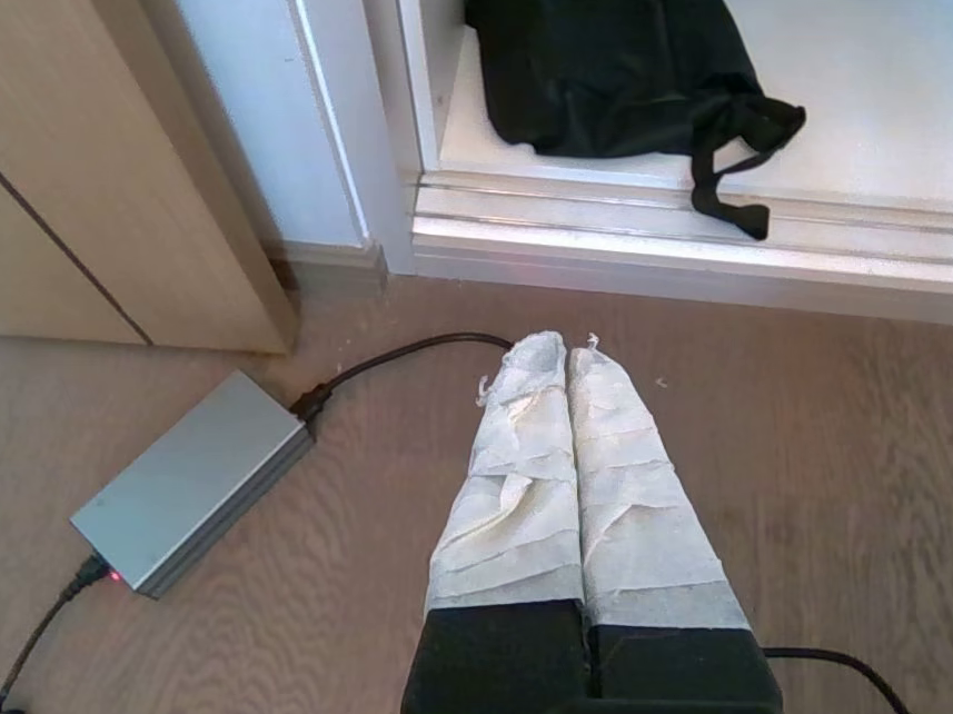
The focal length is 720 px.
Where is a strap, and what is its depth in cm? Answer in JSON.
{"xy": [758, 119], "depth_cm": 80.3}
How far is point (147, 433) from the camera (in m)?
0.794
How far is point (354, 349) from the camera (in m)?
0.832
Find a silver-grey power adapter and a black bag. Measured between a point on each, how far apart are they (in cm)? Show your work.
Silver-grey power adapter: pixel (160, 514), depth: about 69.3 cm
Black bag: pixel (619, 75), depth: about 81.0 cm
Difference across the image: about 66.7 cm
Depth difference = 81.0 - 69.3 = 11.7 cm
Total distance = sqrt(difference across the image^2 + depth difference^2) = sqrt(66.7^2 + 11.7^2) = 67.7 cm
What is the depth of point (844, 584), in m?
0.711
